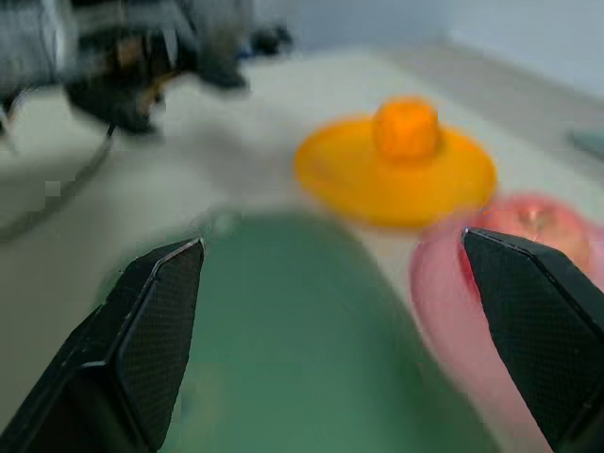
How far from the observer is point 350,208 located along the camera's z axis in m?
0.35

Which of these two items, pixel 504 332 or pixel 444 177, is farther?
pixel 444 177

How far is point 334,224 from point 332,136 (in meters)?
0.15

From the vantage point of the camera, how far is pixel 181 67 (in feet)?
0.80

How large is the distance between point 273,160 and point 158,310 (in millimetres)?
374

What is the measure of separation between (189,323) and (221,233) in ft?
0.83

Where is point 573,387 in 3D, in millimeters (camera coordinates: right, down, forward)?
(47, 28, 63)

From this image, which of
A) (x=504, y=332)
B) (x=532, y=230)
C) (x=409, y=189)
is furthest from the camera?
(x=409, y=189)

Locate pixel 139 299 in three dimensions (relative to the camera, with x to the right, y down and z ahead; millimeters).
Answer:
(-28, 13, 66)

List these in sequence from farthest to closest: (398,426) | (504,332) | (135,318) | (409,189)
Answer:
(409,189) → (398,426) → (504,332) → (135,318)

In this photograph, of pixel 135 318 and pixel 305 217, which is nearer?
pixel 135 318

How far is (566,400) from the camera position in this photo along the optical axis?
0.06m

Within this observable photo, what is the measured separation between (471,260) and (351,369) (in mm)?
156

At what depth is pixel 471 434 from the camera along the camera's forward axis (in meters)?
0.20

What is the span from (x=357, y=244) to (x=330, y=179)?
9.7 cm

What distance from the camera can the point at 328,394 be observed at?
0.22 metres

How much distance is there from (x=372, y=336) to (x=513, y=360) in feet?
0.58

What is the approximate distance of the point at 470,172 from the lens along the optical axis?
0.38m

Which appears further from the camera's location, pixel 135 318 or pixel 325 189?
pixel 325 189

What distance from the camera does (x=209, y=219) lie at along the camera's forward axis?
351mm

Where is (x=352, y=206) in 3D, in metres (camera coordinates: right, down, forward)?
(0.052, -0.019, 0.354)

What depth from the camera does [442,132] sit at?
0.44 metres

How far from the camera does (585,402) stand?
6.0 centimetres
